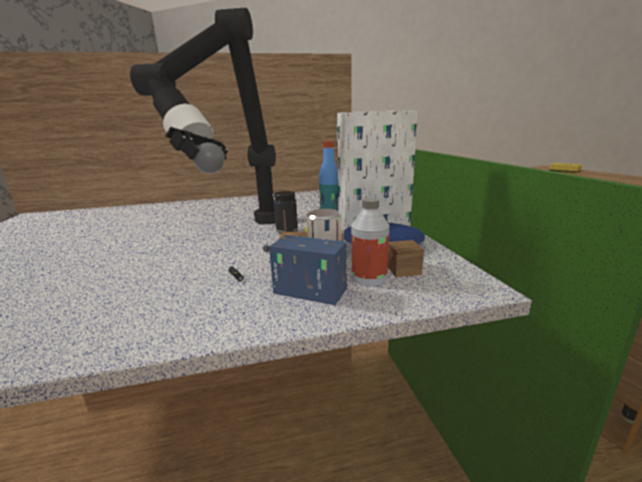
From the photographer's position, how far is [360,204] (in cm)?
89.2

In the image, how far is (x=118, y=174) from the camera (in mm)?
1249

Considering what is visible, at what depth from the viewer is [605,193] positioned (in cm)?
64.3

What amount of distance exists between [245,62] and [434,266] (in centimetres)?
63.1

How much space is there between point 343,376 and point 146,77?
1.515 metres

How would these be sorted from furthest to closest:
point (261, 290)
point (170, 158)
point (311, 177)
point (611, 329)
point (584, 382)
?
point (311, 177), point (170, 158), point (584, 382), point (611, 329), point (261, 290)

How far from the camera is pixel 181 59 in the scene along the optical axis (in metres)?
0.710

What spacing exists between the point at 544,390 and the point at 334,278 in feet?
2.244

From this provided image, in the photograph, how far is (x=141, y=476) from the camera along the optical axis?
1.253 meters

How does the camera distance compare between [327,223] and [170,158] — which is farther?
[170,158]

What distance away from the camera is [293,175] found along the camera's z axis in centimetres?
139.7

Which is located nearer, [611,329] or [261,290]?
[261,290]

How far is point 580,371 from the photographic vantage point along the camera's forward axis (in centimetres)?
73.4

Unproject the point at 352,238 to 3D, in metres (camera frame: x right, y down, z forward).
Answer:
(0.058, -0.005, 0.612)

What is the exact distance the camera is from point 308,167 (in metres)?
1.400

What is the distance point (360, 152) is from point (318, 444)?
3.824ft

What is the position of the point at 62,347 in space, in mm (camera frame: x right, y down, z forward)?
(-366, 151, 475)

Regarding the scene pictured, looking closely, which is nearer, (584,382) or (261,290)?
(261,290)

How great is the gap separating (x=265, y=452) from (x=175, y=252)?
969 millimetres

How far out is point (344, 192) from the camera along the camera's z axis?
2.864 feet

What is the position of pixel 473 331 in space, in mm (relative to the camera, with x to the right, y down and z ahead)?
(495, 294, 1086)

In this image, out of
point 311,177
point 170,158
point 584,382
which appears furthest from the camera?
point 311,177

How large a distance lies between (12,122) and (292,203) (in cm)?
103.6
